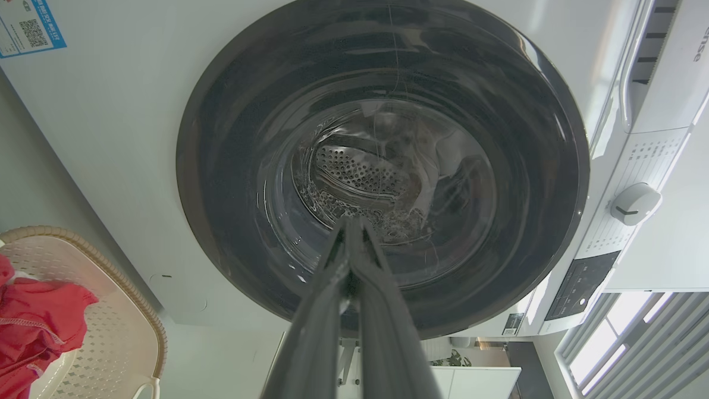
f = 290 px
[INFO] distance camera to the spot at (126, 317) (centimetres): 39.9
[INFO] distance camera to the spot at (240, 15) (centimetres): 28.9
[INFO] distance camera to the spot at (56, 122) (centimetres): 38.5
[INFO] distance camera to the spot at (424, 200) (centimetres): 42.4
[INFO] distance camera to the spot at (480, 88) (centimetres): 29.5
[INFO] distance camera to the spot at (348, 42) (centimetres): 27.7
